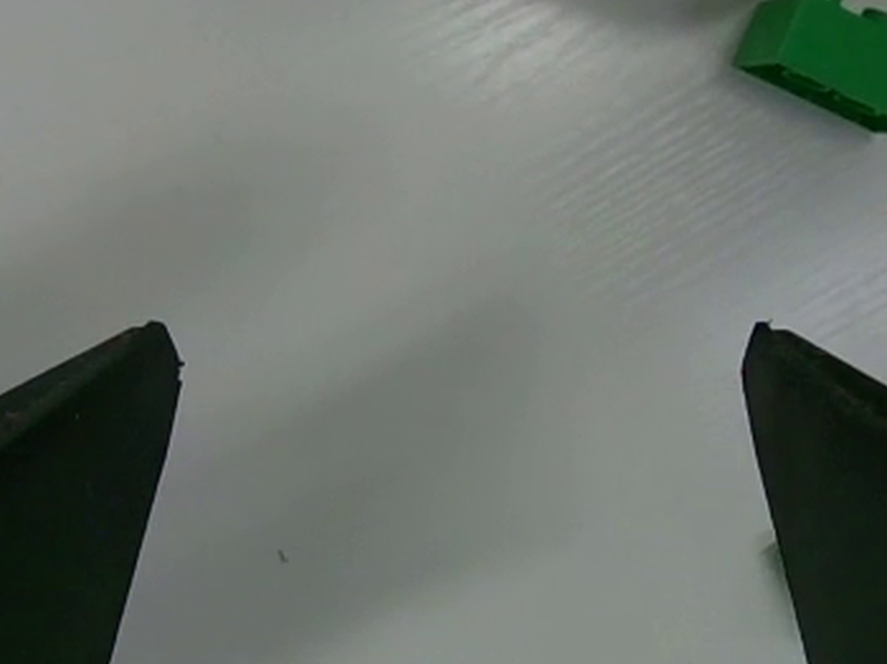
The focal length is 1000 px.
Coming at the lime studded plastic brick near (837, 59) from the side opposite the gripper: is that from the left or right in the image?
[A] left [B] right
[B]
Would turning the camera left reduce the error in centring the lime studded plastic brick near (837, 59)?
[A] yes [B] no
[B]
